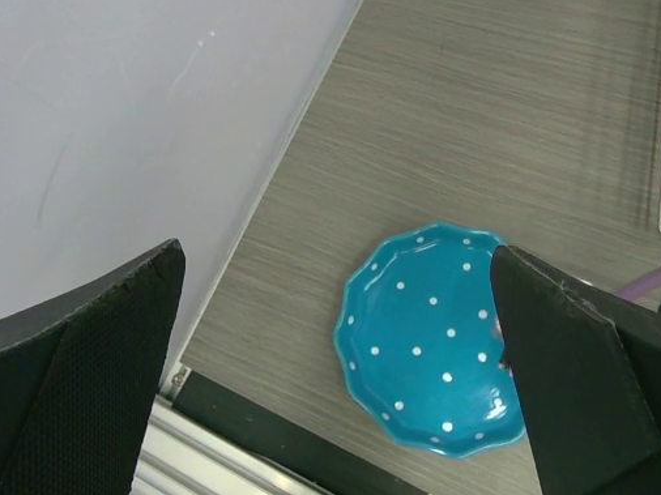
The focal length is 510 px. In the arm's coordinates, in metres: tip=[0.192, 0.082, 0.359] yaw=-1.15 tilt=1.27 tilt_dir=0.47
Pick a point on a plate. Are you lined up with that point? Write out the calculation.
Plate: pixel (418, 344)
Where the gripper would land if lowered vertically: (411, 347)
Offset right in the picture ≈ 0.006 m
Offset up in the picture ≈ 0.002 m
Picture right, in the arm's axes = (cos(yaw), sin(yaw)) = (cos(-1.15), sin(-1.15)) = (0.408, -0.913)
Picture up, in the arm's axes = (-sin(yaw), cos(yaw)) = (0.913, 0.408)
Move = offset right · picture right + offset up · picture up = 0.006 · (0.408, -0.913) + 0.002 · (0.913, 0.408) = (0.004, -0.005) m
Goal = tip + move = (0.192, 0.082) + (0.004, -0.005) = (0.196, 0.077) m
Distance to move = √(0.004² + (-0.005)²) = 0.006 m
Lined up (within 0.02 m)? 0.006 < 0.02, so yes
